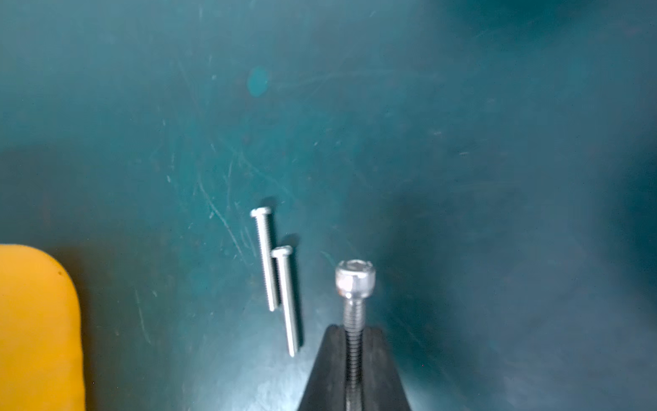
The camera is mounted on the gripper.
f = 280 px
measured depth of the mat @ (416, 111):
12.6 cm
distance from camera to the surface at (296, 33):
14.2 cm
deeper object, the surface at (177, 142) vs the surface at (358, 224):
the surface at (177, 142)
